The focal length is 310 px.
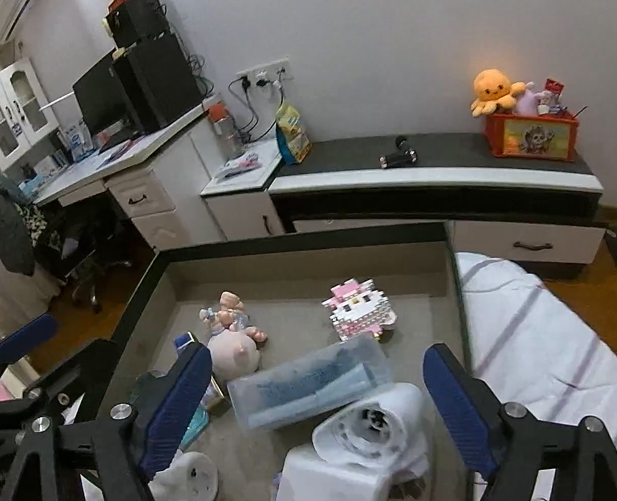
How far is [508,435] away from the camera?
0.058m

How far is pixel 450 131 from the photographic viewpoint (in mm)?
1090

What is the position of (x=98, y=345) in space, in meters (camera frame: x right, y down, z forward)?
(-0.096, 0.041, 0.114)

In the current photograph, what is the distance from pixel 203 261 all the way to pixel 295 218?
887 mm

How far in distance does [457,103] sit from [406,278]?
1.070m

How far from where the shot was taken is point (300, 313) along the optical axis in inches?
10.42

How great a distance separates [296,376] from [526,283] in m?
0.203

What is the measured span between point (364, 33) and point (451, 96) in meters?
0.398

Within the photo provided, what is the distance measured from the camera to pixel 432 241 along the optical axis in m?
0.229

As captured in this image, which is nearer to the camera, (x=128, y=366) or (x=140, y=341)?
(x=128, y=366)

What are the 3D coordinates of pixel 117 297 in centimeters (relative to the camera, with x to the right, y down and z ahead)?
(-114.7, 26.8, 161.6)

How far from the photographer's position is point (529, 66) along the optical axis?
78.0 cm

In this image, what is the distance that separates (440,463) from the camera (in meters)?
0.142

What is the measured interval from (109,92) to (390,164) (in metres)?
1.381

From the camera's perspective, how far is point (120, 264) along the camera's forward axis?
1822 mm

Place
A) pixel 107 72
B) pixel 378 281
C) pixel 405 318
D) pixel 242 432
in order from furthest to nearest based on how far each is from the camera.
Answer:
pixel 107 72
pixel 378 281
pixel 405 318
pixel 242 432

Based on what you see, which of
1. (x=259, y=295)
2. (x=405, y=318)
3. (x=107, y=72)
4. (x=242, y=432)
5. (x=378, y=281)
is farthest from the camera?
(x=107, y=72)

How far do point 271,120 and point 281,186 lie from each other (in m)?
0.393

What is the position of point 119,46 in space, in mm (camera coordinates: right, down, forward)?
(-740, -809, 861)

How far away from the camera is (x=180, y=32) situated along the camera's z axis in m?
1.061

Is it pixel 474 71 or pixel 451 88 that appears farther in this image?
pixel 451 88

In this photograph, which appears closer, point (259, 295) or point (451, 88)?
point (259, 295)

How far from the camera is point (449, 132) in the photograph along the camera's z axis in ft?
3.590
